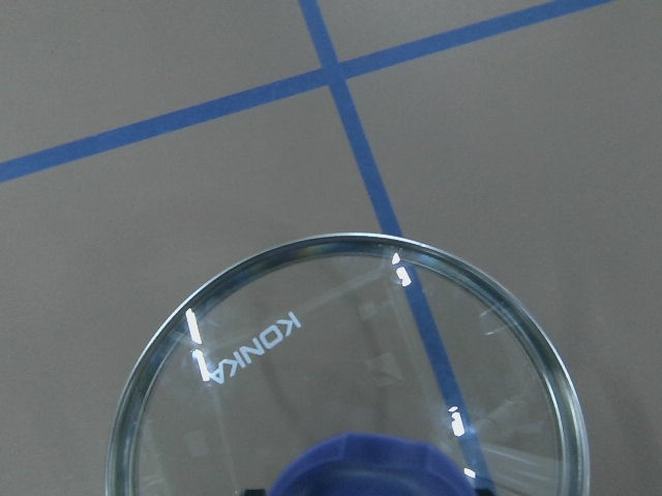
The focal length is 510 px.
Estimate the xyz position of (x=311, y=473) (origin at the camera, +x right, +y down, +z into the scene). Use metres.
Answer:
(-0.018, 0.065, 0.144)

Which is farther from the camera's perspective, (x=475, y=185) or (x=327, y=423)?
(x=475, y=185)

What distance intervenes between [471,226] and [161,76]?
185mm

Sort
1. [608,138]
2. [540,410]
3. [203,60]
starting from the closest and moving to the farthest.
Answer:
[540,410] < [203,60] < [608,138]

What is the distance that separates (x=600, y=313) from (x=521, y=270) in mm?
51

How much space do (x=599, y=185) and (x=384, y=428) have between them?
0.593ft

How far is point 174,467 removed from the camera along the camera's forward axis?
21.1 centimetres

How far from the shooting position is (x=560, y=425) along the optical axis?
0.21m

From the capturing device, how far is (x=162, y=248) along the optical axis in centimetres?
26.2

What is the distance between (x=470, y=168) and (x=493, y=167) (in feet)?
0.04

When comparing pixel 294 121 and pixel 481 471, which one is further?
pixel 294 121

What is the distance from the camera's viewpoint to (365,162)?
0.28 meters

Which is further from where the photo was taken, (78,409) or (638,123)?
(638,123)

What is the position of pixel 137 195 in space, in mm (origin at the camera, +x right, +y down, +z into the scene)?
(-125, -27, 264)

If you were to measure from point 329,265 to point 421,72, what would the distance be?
0.413 ft

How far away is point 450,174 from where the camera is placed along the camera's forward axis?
28.1 cm

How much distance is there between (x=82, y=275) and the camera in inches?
10.15

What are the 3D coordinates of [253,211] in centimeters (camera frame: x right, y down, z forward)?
(-6.4, -2.0, 26.8)

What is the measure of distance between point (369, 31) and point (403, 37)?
0.064 ft

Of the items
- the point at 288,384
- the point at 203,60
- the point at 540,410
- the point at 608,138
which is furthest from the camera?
the point at 608,138

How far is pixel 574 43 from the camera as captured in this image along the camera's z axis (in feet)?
0.97

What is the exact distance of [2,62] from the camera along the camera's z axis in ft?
0.86

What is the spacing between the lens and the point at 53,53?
265mm
